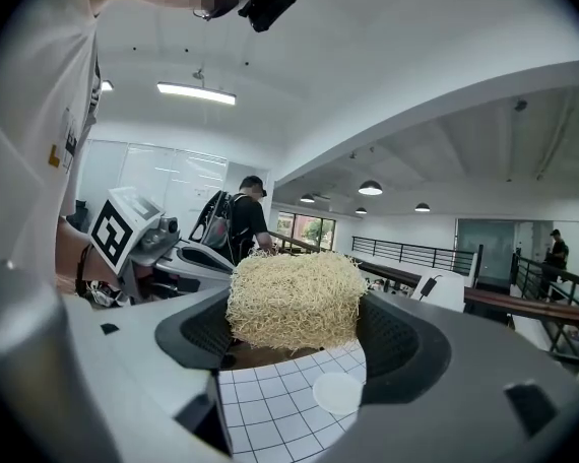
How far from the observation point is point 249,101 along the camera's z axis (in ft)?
7.882

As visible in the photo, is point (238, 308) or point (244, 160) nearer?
point (238, 308)

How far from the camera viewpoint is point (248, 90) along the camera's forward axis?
2.129 metres

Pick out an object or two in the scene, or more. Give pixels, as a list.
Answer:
- plate (337, 392)

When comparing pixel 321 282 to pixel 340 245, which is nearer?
pixel 321 282

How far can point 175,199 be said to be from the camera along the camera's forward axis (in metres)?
2.593

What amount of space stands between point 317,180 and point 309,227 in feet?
7.464

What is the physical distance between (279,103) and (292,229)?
16.792 ft

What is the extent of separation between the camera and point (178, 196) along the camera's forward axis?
102.80 inches

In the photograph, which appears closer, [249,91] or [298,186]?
[249,91]

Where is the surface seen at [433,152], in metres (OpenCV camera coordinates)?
(3.747, -1.993, 2.777)

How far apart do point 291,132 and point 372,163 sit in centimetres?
289.1

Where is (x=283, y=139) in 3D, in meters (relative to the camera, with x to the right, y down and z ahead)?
(-0.152, -2.188, 3.314)

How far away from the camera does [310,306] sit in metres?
0.070

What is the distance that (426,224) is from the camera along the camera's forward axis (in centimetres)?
480.3

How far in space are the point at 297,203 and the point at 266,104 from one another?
4.202 m

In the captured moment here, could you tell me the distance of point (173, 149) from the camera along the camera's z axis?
2.440 m

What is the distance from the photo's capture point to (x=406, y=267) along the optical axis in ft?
17.980
